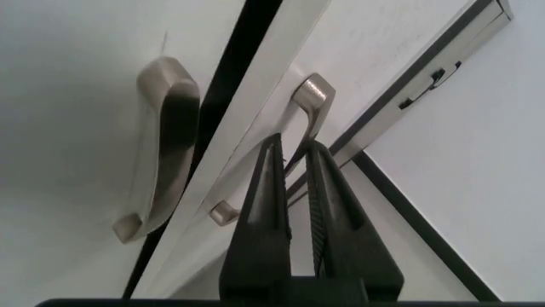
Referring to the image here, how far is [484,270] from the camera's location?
800mm

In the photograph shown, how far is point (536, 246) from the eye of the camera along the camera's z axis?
2.453 feet
